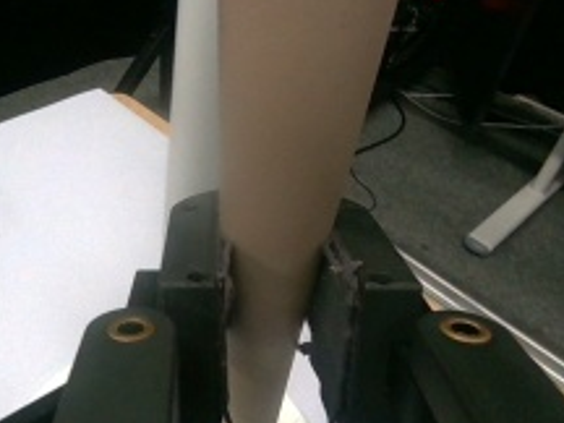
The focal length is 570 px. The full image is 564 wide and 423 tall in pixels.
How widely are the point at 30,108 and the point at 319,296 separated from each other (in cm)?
156.4

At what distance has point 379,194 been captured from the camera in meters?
1.633

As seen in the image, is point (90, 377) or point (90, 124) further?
point (90, 124)

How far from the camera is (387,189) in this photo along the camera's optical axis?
1.659 meters

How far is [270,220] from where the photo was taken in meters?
0.083

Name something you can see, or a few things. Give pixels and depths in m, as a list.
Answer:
- spatula handle (283, 204): 0.081 m

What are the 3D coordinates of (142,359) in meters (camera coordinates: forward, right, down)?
(0.065, -0.017, 0.017)

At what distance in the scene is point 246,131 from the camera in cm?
7.5

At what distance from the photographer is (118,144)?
1.986ft

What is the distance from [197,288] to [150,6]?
6.100ft

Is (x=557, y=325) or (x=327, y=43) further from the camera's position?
(x=557, y=325)

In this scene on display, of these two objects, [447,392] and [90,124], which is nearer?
[447,392]

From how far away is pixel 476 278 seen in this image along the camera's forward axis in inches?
57.03

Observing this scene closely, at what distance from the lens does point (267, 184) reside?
0.079m

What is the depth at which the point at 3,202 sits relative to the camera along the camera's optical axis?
20.10 inches

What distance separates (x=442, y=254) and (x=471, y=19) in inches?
34.52

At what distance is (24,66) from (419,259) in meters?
1.169

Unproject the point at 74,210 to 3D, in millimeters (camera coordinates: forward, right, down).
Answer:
(521, -198, -1)
